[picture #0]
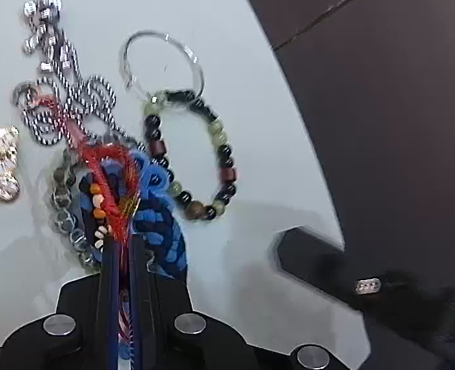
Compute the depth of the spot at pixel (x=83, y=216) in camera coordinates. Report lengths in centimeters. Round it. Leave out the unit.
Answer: 15
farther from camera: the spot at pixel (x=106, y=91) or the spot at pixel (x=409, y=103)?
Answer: spot at pixel (x=409, y=103)
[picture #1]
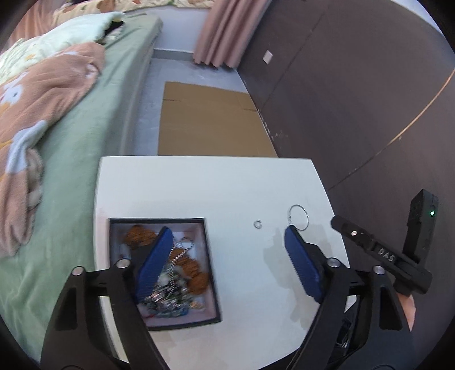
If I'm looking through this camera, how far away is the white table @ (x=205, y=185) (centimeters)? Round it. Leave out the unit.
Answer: 27
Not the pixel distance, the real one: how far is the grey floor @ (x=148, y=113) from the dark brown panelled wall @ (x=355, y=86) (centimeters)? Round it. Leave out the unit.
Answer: 107
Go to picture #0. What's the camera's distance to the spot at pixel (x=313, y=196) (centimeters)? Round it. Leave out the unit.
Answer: 28
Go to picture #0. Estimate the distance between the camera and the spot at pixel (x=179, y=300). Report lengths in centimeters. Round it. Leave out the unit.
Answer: 10
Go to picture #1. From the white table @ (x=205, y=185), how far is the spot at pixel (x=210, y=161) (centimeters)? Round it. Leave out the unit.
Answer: 5
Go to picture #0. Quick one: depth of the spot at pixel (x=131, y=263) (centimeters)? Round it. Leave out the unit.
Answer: 11
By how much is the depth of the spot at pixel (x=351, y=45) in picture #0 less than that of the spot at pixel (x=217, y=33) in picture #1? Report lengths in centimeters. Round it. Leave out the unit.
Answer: 42
